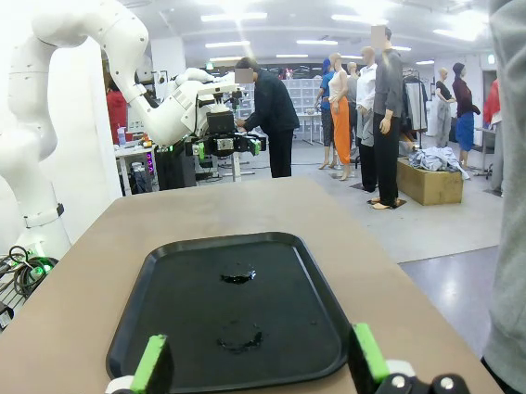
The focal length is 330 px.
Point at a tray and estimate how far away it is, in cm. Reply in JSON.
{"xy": [245, 306], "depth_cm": 41.4}
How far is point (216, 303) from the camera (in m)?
0.426
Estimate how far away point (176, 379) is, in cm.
30.8
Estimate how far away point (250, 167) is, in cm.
499.5
